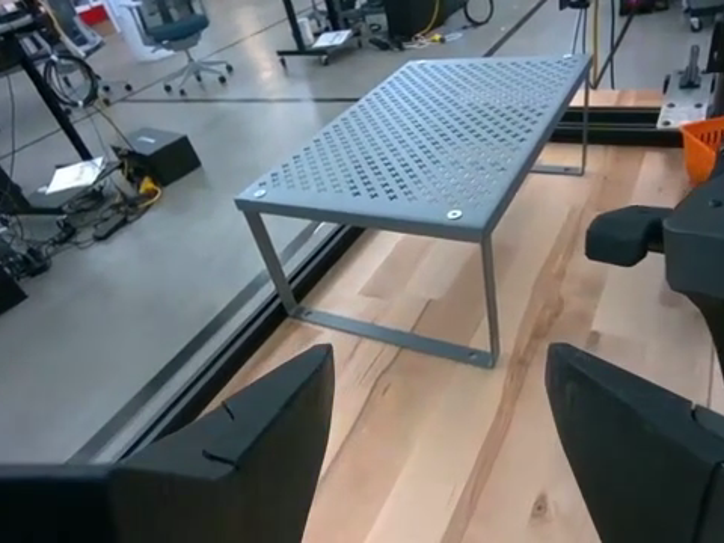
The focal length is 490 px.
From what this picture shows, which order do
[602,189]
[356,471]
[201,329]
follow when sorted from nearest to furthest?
[356,471] → [602,189] → [201,329]

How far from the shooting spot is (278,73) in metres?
4.368

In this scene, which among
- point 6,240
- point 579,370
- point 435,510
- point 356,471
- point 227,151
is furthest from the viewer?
point 227,151

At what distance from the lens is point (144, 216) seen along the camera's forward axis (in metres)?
2.815

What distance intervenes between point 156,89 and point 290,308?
497.2 cm

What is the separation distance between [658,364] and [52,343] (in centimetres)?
231.7

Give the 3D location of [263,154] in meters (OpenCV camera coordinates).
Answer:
(-0.604, -0.722, 3.075)

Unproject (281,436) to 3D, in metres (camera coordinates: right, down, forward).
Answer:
(-0.012, 0.024, 0.072)

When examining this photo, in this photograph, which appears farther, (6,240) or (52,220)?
(52,220)

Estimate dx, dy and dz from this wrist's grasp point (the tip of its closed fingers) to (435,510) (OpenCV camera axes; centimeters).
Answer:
(2.8, 13.1, 19.5)

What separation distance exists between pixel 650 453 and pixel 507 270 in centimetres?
40.6

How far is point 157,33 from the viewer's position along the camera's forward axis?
388.6cm

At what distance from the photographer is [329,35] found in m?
4.238

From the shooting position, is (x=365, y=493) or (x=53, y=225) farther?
(x=53, y=225)

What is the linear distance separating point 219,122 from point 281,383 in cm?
393.3

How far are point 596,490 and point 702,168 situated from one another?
503 millimetres

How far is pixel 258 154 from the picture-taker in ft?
10.150

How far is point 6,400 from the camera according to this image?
6.193 ft

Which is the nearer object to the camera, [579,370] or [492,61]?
[579,370]

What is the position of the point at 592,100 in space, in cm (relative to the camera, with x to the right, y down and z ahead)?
(33.3, -24.8, 68.1)

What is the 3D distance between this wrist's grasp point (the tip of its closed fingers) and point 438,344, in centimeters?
30.6

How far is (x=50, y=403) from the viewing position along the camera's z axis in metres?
1.812

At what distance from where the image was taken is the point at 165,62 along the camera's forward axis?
16.581 ft

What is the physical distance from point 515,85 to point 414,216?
22.9 centimetres

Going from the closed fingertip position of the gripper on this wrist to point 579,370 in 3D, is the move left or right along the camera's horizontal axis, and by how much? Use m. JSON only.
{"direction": "right", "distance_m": 0.022}

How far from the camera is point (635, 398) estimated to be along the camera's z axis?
0.244 ft

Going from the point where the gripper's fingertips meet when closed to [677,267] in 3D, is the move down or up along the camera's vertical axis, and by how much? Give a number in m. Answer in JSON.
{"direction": "up", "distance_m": 0.022}
